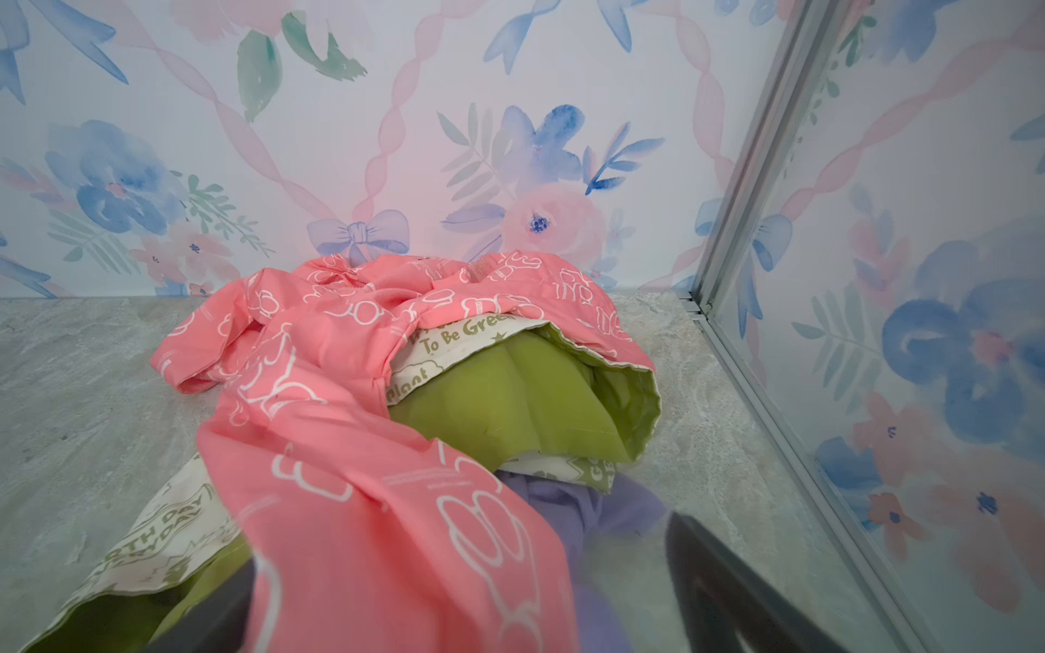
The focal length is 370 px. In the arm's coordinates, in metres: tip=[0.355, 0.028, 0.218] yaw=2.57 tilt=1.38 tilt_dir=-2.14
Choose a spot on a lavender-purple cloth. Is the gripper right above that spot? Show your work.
Lavender-purple cloth: at (578, 511)
Going straight down, the gripper lands: below the picture
Gap right in the picture ≈ 0.062 m
Gap up in the picture ≈ 0.089 m
Picture right, in the arm's axes = (cos(yaw), sin(yaw)) = (cos(2.57), sin(2.57)) = (-0.841, 0.541)
Picture up, in the arm's axes = (-sin(yaw), cos(yaw)) = (-0.541, -0.841)
Move = gap right × picture right + gap up × picture up = 0.062 × (-0.841, 0.541) + 0.089 × (-0.541, -0.841) = (-0.100, -0.041) m
New position = tip + move = (0.355, 0.028) + (-0.100, -0.041) = (0.255, -0.013) m
Distance to move = √((-0.100)² + (-0.041)²) = 0.108 m
Lined up (within 0.02 m)? 0.108 ≥ 0.02, so no
